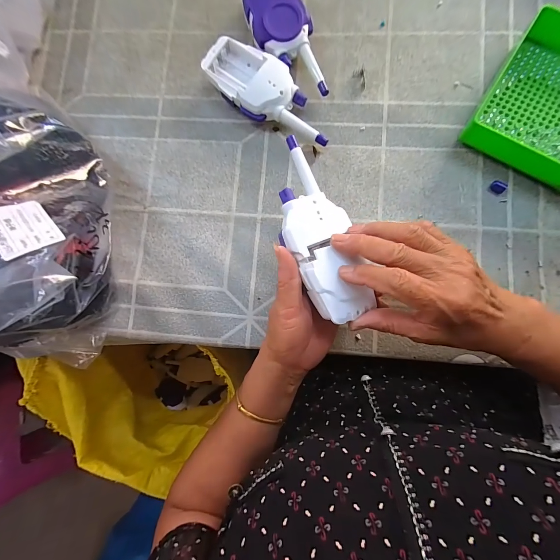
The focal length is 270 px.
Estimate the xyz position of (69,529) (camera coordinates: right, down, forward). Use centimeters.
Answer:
(-78.2, 93.0, 101.7)

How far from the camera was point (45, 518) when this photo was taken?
38.64 inches

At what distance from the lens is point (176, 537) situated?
23.2cm

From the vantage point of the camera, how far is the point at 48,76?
13.24 inches

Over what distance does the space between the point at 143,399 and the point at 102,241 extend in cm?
67.2

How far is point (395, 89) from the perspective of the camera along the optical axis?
314 mm

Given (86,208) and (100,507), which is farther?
(100,507)

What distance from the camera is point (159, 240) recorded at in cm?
32.0

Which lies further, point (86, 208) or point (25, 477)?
point (25, 477)

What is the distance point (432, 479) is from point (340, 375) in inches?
5.72

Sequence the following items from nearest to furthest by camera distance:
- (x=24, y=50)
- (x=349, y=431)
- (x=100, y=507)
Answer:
(x=349, y=431) < (x=24, y=50) < (x=100, y=507)

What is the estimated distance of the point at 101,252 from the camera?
275mm

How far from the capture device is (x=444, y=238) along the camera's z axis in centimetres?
21.5

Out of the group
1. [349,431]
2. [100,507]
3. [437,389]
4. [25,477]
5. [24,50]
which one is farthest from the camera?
[100,507]

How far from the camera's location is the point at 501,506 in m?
0.16

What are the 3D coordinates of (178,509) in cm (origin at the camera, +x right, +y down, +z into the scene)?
(-10.1, 22.7, 27.0)

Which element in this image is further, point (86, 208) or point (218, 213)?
point (218, 213)

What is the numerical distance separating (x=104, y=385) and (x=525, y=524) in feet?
1.74

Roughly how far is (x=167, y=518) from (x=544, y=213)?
0.49 meters

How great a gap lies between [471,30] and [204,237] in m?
0.38

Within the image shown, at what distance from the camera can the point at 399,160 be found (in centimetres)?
30.9

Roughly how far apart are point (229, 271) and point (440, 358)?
24.5cm

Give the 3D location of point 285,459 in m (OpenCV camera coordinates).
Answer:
(0.004, 0.141, 0.215)
